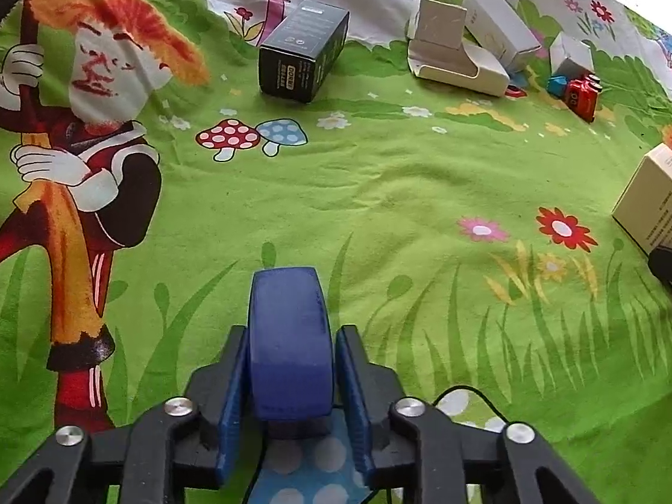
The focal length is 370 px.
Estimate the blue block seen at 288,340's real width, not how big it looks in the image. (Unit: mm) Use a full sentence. The real width of the blue block seen at 288,340 is roughly 23 mm.
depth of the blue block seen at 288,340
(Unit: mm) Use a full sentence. From the lens, the blue block seen at 288,340 is about 101 mm away.
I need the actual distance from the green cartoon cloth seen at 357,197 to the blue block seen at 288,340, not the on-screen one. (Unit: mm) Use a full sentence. The green cartoon cloth seen at 357,197 and the blue block seen at 288,340 are 96 mm apart.
